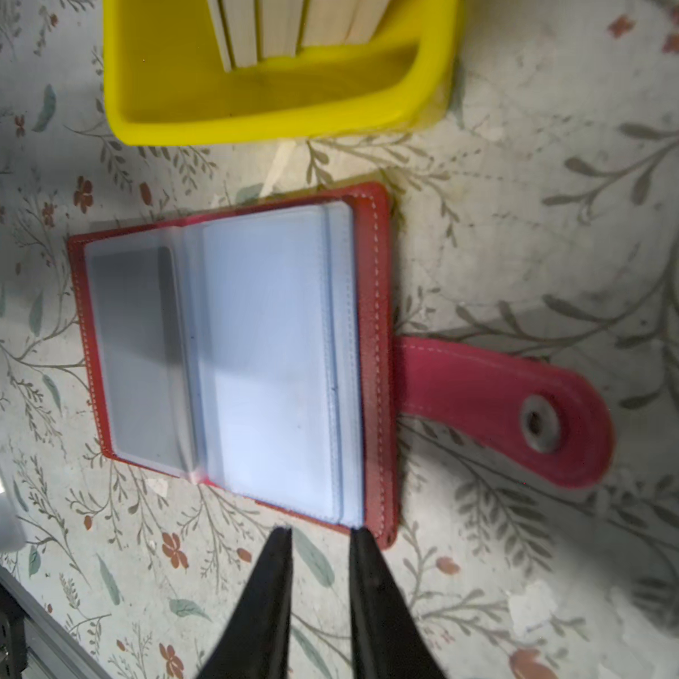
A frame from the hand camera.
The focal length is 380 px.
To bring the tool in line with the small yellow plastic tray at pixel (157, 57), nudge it left.
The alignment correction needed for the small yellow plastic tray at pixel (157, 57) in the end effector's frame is 47 millimetres left and 105 millimetres up.
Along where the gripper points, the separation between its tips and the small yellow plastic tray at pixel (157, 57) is 64 millimetres.
